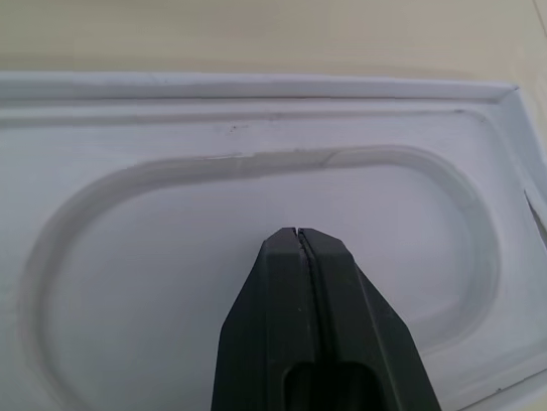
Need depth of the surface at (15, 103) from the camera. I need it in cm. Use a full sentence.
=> The z-distance from the camera to the surface at (15, 103) is 8.4cm.
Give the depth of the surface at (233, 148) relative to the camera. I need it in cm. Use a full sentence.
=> Seen from the camera, the surface at (233, 148) lies at a depth of 10.1cm.
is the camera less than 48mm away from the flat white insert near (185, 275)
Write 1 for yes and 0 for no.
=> 0
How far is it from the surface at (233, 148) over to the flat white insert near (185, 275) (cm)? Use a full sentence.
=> The surface at (233, 148) and the flat white insert near (185, 275) sit about 3.4cm from each other.
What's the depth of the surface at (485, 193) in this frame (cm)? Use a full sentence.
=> The distance between the lens and the surface at (485, 193) is 13.3cm.
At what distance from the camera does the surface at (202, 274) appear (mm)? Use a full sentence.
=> From where the picture was taken, the surface at (202, 274) is about 94mm away.
